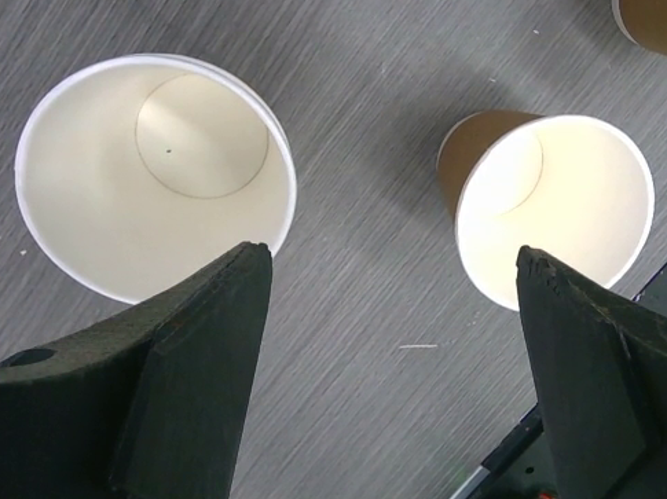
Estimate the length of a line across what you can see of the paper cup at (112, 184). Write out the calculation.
Actual span ≈ 8.7 cm
Edge pixels: (23, 217), (279, 124)
Span in the image = √((279 − 23)² + (217 − 124)²) = 272 px
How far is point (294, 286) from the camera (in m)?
0.313
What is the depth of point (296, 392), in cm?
33.5
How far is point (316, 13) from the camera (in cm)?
27.0
